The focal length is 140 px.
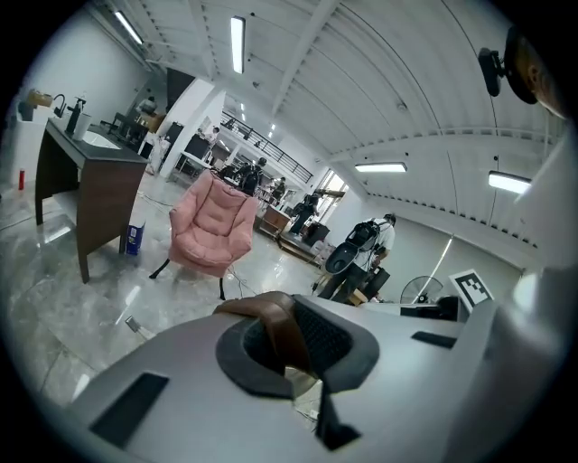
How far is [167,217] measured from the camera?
145.2cm

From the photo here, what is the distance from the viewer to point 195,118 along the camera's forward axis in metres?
2.281

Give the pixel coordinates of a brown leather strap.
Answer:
[282,326]

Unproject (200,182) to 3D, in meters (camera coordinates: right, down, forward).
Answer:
(-0.775, -0.425, 1.041)

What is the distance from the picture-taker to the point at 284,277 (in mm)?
2150

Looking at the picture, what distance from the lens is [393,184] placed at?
2.726 metres

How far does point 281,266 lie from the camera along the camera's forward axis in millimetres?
2449

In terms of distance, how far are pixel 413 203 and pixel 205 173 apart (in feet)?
14.113

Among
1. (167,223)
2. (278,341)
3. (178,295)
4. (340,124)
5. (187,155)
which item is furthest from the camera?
(187,155)

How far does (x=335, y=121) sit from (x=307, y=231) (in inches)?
131.70

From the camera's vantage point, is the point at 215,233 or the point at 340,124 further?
the point at 340,124

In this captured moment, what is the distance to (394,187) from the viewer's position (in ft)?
9.169

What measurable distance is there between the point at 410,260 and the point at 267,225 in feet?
11.886

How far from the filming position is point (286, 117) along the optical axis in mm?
2824

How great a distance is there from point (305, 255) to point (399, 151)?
3172mm

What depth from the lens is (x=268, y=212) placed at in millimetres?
3375

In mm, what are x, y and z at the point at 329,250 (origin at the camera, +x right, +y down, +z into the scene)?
(1157, 593, 3834)
